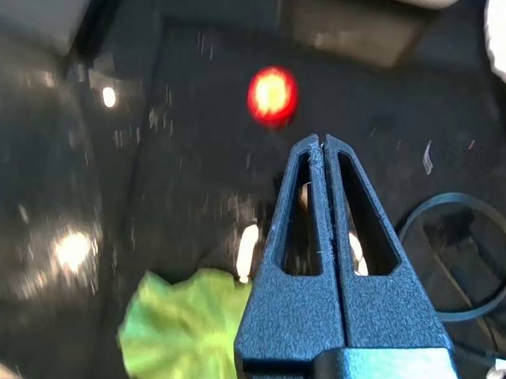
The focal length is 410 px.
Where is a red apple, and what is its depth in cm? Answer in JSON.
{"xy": [272, 96], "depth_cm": 28.4}
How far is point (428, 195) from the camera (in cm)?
30.3
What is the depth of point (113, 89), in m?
0.312
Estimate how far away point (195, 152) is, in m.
0.309
